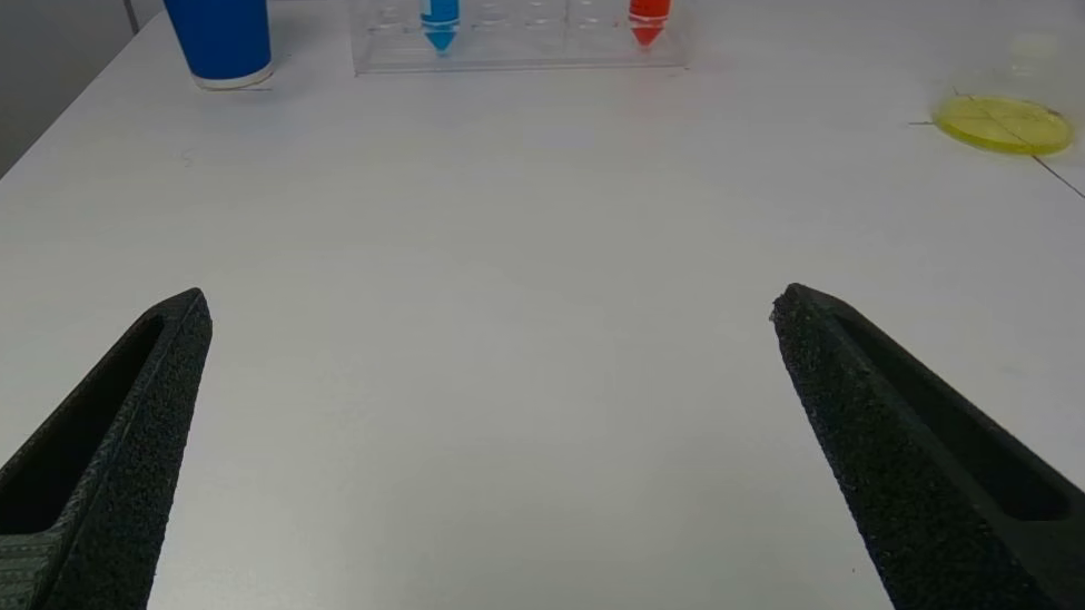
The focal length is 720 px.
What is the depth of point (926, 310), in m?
0.309
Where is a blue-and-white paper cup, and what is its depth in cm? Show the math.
Pixel: (236, 55)
Opposite edges: (169, 13), (266, 6)
Apparent size = √((266 − 169)² + (13 − 6)²) = 97 px
Actual size ≈ 6.3 cm
Depth = focal length × actual size / apparent size = 720 × 6.3 / 97 = 46.8 cm
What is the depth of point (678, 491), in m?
0.247
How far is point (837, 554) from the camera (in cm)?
22.7
